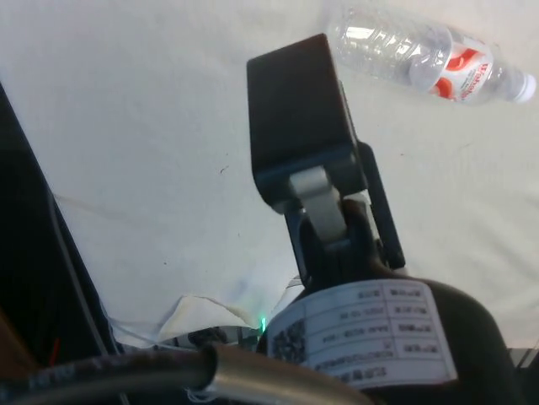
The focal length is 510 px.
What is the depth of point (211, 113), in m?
0.593
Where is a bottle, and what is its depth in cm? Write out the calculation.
Position in the image: (392, 45)
Edges: (421, 91), (442, 25)
Size in the image = sqrt((442 - 421)**2 + (91 - 25)**2) = 69 px
True size ~ 6.4 cm
Distance = focal length * true size / size in the image = 510 * 6.4 / 69 = 47.3 cm
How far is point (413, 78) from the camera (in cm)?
49.6
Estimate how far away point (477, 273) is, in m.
0.821
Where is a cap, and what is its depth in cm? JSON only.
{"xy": [526, 93], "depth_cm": 53.3}
